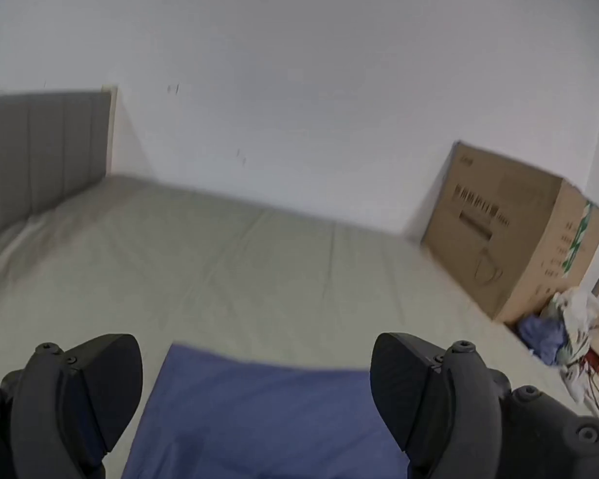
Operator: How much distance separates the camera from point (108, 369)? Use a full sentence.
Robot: Point (108, 369) is at a depth of 6.8 cm.
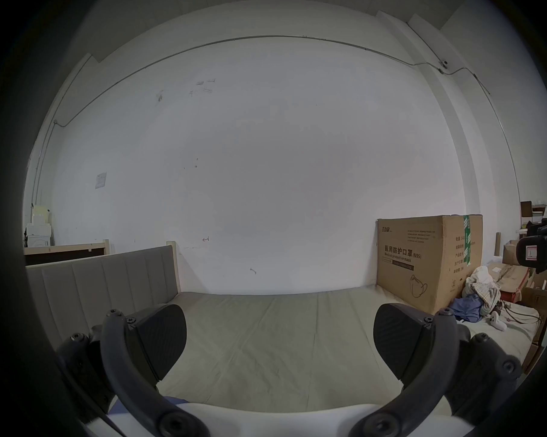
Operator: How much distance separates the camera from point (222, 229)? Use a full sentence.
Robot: Point (222, 229) is at a depth of 115.6 cm.
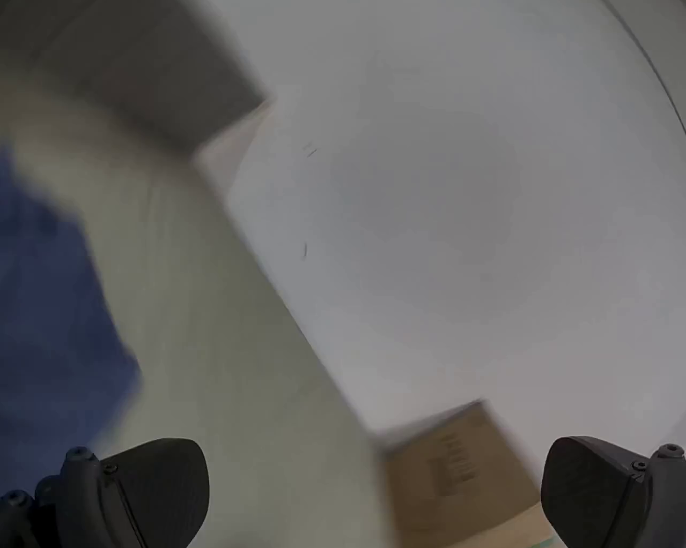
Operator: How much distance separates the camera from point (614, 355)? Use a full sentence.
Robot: Point (614, 355) is at a depth of 111.8 cm.
